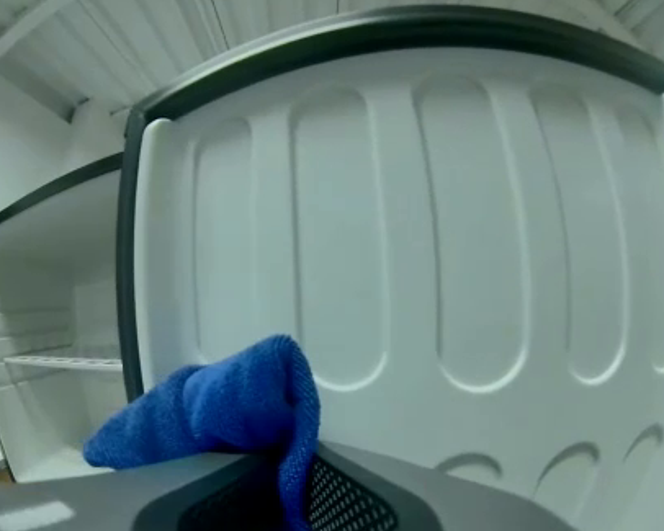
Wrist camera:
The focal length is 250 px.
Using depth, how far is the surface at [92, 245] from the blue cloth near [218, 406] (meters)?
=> 0.47 m.
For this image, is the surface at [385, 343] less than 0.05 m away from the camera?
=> No.
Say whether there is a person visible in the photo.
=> No, there is no person visible in the photo.
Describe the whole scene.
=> A gripper at the bottom of the view holds a blue cloth in front of a large white molded panel with a dark border, which looks like the inside of a refrigerator or freezer door. To the left is an open white compartment with a shelf, and a pale, ridged ceiling is visible above.
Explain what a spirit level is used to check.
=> A spirit level is used to check whether a surface is perfectly horizontal or vertical.
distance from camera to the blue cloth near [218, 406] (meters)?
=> 0.08 m.
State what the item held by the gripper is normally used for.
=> Wiping and cleaning surfaces.
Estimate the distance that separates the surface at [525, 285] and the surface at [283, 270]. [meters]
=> 0.11 m.
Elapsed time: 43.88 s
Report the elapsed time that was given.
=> The elapsed time is 43.88 s.
